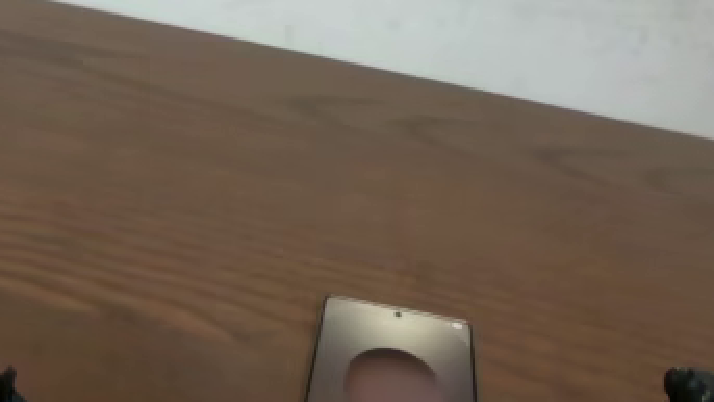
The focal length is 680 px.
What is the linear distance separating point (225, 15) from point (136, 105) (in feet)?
0.515

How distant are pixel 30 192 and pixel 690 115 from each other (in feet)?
1.875

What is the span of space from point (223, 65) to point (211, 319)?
28.7 centimetres

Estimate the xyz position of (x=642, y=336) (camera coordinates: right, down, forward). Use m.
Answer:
(0.161, 0.076, 0.386)

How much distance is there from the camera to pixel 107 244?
1.167 feet

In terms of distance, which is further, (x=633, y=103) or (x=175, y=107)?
(x=633, y=103)

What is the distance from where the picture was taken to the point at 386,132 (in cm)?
52.0

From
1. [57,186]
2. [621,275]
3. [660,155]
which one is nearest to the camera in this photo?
[57,186]

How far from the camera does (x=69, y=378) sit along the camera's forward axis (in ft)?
0.936

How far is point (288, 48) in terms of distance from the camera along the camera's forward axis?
0.612m

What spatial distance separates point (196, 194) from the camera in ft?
1.330

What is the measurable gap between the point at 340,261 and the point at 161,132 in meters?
0.162

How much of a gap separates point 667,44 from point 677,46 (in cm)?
1.0

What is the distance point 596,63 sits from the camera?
0.613 m

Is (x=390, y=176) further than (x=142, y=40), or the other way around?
(x=142, y=40)

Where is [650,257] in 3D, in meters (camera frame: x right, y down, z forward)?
(0.196, 0.037, 0.453)

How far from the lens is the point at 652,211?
50.5 centimetres

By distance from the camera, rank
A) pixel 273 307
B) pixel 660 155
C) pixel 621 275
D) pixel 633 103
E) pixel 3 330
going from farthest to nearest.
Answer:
pixel 633 103
pixel 660 155
pixel 621 275
pixel 273 307
pixel 3 330

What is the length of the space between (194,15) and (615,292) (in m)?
0.415

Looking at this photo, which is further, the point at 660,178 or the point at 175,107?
the point at 660,178

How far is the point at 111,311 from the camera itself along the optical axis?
319mm

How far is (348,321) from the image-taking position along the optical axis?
33.4cm

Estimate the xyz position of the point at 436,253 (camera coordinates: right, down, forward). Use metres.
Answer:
(0.047, 0.031, 0.408)
